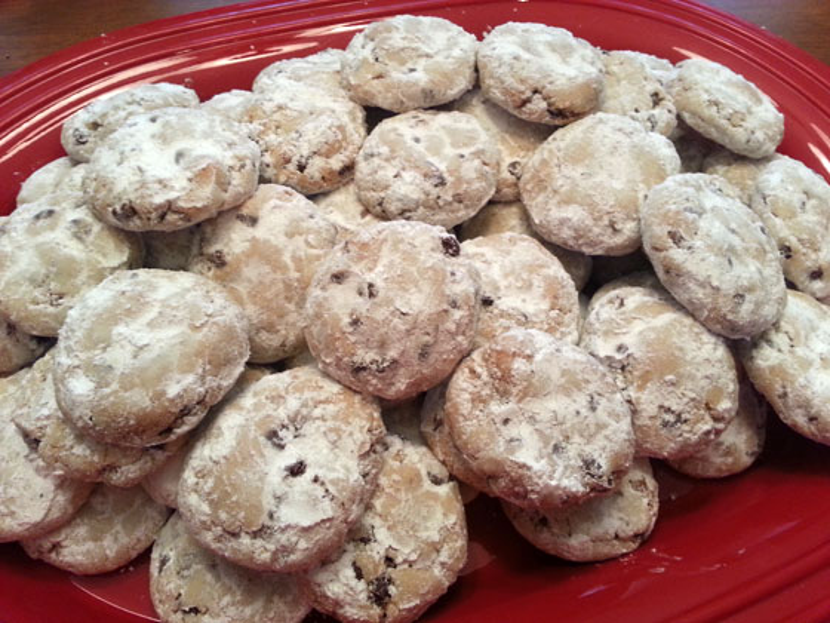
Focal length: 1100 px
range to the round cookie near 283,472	11.9 in.
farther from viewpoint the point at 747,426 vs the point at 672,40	The point at 672,40.
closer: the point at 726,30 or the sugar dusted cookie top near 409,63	The sugar dusted cookie top near 409,63.
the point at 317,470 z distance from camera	11.9 in.
